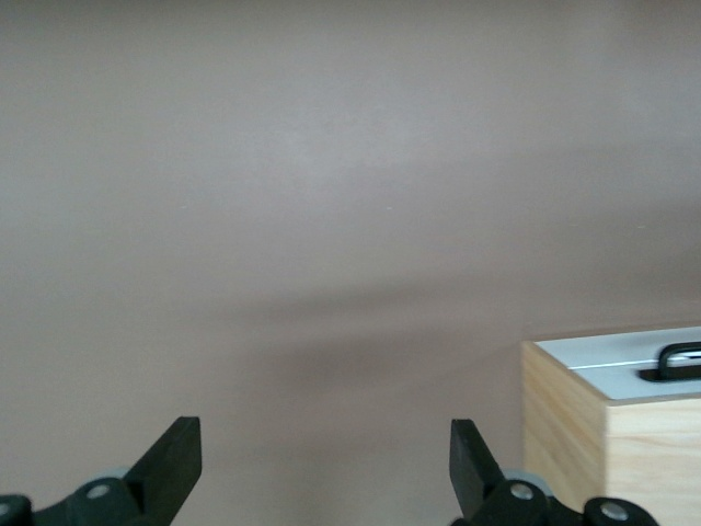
I'm trying to figure out if the spot at pixel [275, 392] or the spot at pixel [156, 460] is closer to the camera. Which? That's the spot at pixel [156, 460].
What's the camera depth reading for the spot at pixel [70, 231]? No need to be exact. Maybe 0.56 meters.
Give me the direct distance from the spot at pixel [37, 109] to the spot at pixel [70, 231]. No need to be exact. Best guess: 0.16 meters.
Give the 3D distance separating the spot at pixel [533, 190] and the spot at pixel [275, 392]. No need to be exact. ~0.45 meters
How far does the spot at pixel [559, 495] lie from the point of view of this shot? No need to be exact. It's roughly 0.50 meters from the lens.
Compute the depth of the spot at pixel [196, 101] in camera coordinates. No need to be exact. Maybe 0.53 meters.
Checking: how far is the spot at pixel [37, 109] from my camera right now? No need to be exact. Roughly 0.53 meters from the viewpoint.
